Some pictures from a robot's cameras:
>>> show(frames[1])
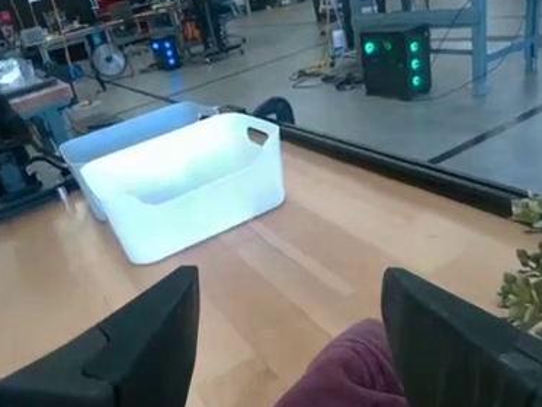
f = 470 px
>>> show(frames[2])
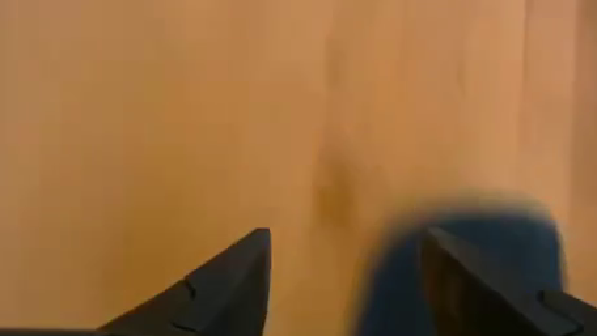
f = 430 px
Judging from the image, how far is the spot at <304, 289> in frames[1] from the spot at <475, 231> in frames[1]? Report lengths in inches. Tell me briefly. approx 6.2 in
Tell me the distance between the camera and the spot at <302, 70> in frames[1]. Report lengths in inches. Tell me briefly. About 169.4 in from the camera.
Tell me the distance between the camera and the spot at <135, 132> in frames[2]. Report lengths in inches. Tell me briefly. Roughly 8.7 in from the viewpoint.
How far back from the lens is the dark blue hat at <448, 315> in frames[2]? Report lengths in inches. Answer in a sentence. That's 3.1 in.
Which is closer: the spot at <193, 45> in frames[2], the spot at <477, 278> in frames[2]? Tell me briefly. Looks like the spot at <477, 278> in frames[2].
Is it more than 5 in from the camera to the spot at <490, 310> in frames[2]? Nope.
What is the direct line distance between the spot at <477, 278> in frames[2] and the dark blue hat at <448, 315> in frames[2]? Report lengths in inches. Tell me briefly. Around 0.4 in, point to point.
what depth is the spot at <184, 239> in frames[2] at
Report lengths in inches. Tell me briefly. Depth: 8.8 in.
